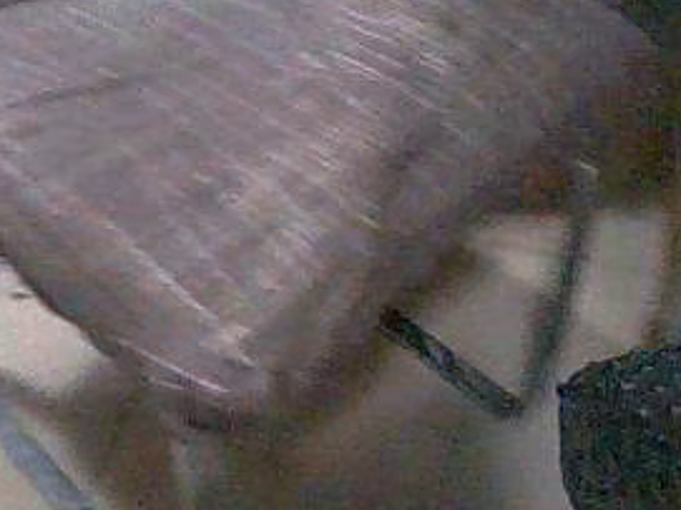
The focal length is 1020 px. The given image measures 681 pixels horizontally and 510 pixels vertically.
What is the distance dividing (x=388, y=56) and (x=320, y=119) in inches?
2.56

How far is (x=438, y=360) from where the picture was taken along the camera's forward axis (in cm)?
94.7

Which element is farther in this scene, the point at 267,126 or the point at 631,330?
the point at 631,330

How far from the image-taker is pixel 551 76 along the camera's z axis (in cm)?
59.3

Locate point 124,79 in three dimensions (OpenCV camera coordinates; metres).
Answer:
(-0.124, -0.101, 0.579)

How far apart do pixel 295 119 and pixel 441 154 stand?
3.08 inches

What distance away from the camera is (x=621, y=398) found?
0.092m

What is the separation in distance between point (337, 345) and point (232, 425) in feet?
0.231

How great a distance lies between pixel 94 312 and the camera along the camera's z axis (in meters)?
0.485

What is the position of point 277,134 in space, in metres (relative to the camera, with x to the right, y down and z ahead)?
(-0.034, -0.063, 0.539)

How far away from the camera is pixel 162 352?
462 millimetres

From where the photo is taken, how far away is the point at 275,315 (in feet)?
1.570

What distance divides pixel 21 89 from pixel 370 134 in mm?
204

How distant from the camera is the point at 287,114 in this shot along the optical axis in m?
0.551

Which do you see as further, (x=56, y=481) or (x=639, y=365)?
(x=56, y=481)

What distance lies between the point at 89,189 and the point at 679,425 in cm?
45.6

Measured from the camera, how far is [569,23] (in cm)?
61.1

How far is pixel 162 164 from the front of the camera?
52.4 centimetres

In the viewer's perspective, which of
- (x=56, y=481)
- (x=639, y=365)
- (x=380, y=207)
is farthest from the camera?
(x=56, y=481)

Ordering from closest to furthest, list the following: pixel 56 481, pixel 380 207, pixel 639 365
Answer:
pixel 639 365, pixel 380 207, pixel 56 481

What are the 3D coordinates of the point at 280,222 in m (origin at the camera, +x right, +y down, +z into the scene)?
(-0.030, -0.016, 0.497)

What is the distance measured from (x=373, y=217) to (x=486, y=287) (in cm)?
51.1

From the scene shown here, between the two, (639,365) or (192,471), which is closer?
(639,365)
